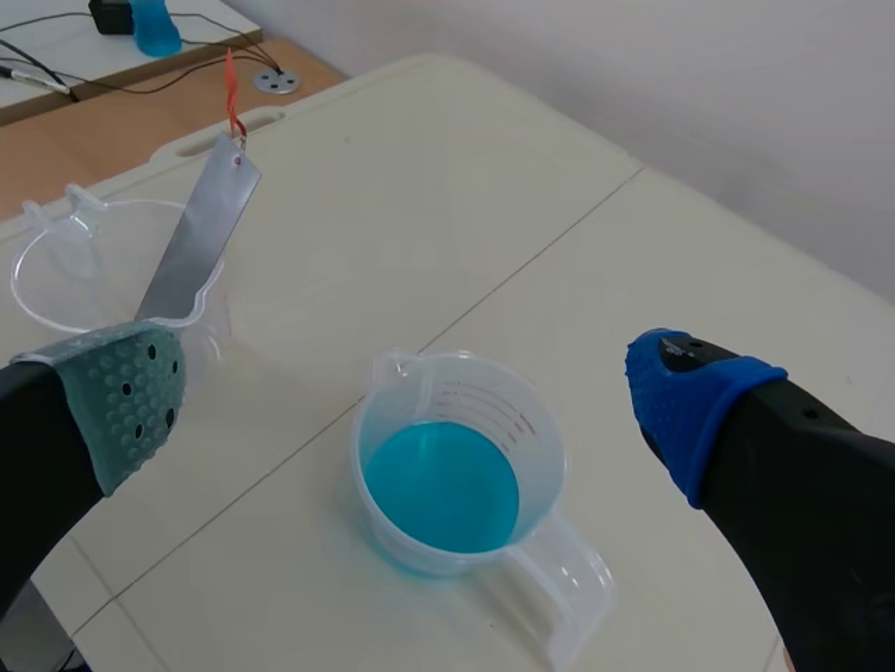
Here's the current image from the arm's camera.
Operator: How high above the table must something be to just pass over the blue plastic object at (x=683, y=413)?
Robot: 22.4 cm
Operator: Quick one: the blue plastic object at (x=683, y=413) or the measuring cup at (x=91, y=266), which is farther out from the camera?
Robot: the measuring cup
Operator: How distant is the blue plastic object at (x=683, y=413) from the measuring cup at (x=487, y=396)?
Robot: 17.1 cm
